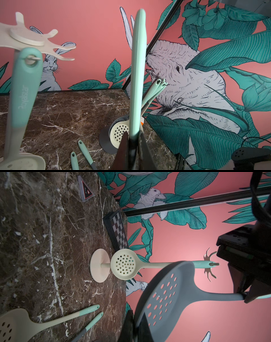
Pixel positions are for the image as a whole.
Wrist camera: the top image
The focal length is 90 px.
### the surface at <155, 148> or the mint handle at <138, 66> nearer to camera
Options: the mint handle at <138, 66> | the surface at <155, 148>
the mint handle at <138, 66>

### Report the depth value at the surface at <156, 65>.
Options: 455 millimetres | 880 millimetres | 1705 millimetres | 235 millimetres
880 millimetres

### What distance separates the surface at <163, 145> from the camera?
Options: 712 millimetres | 1487 millimetres
712 millimetres

### Find the depth of the surface at <123, 55>.
Options: 440 millimetres | 248 millimetres | 781 millimetres
781 millimetres

### Which is closer: the surface at <178, 124>, the surface at <89, 155>?
Options: the surface at <178, 124> | the surface at <89, 155>
the surface at <89, 155>

### Is the surface at <113, 136> at less than 200 millimetres from the camera?
Options: No | Yes
No

### Distance from the mint handle at <138, 66> to the surface at <163, 145>?
Options: 1271 millimetres | 819 millimetres | 528 millimetres
819 millimetres

### How far does the surface at <155, 148> sit from the surface at <156, 65>?
Options: 1274 millimetres | 617 millimetres
617 millimetres

